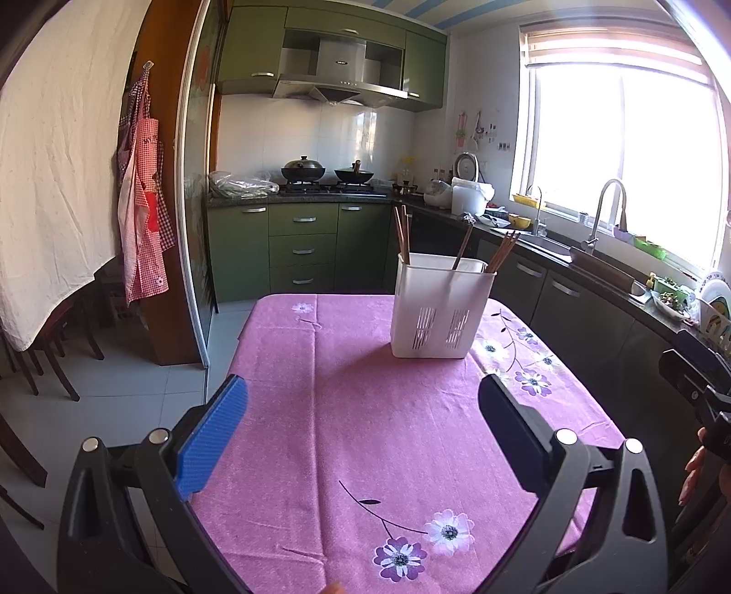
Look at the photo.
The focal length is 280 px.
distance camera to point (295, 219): 1.75m
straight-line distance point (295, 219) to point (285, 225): 0.08m
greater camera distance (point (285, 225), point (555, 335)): Point (285, 225)
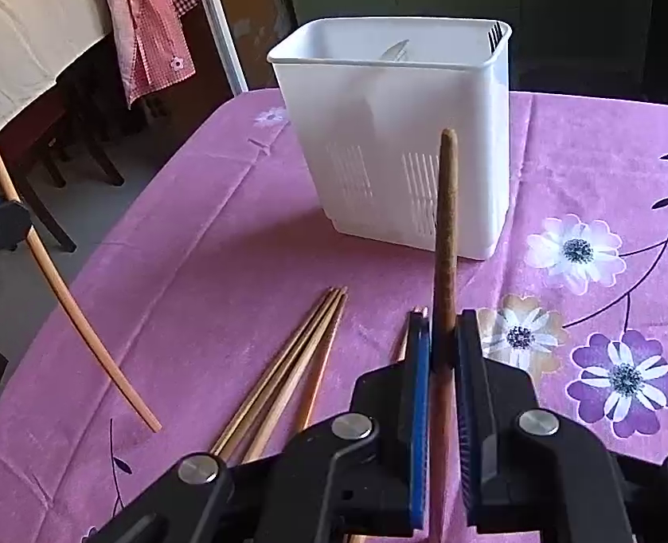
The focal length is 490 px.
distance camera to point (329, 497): 0.07m
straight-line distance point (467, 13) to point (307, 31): 1.59m
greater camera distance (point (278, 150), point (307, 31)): Point (278, 150)
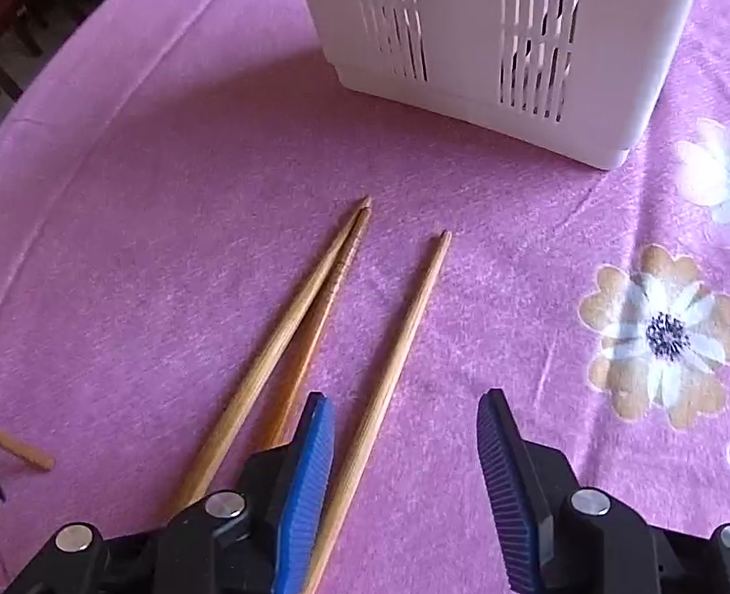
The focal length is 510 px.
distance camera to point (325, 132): 0.21m
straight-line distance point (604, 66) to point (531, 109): 0.04m
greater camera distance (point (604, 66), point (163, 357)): Point (163, 357)
